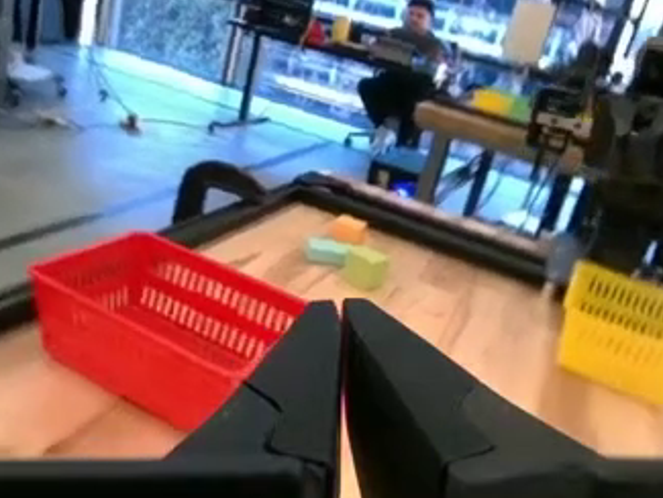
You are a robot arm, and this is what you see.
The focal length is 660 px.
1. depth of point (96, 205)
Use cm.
285.8 centimeters
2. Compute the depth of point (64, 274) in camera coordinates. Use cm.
40.8 centimeters
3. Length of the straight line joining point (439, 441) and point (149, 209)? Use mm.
3032 millimeters
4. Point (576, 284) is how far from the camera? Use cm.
63.5 centimeters
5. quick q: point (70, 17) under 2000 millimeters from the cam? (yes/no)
no
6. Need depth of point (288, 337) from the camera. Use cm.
9.0 centimeters
